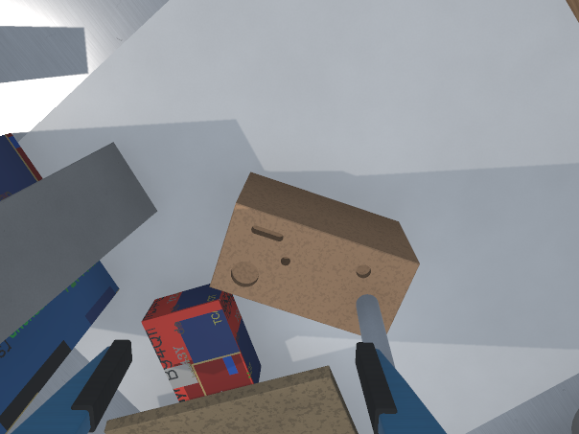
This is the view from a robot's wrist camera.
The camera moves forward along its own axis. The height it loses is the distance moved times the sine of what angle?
roughly 72°

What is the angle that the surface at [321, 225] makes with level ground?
roughly 90°

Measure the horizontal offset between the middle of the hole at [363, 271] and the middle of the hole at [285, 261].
roughly 3.9 cm

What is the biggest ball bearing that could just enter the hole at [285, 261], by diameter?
roughly 0.5 cm

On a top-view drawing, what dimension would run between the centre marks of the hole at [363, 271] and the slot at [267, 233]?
roughly 5.1 cm

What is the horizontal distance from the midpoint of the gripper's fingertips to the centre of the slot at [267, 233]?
roughly 0.3 cm

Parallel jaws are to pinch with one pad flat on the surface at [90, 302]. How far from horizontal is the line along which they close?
roughly 0°

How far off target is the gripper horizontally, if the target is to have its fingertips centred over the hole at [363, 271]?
roughly 5.0 cm

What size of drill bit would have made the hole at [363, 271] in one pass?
roughly 0.7 cm

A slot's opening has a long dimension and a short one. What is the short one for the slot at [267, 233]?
roughly 0.4 cm

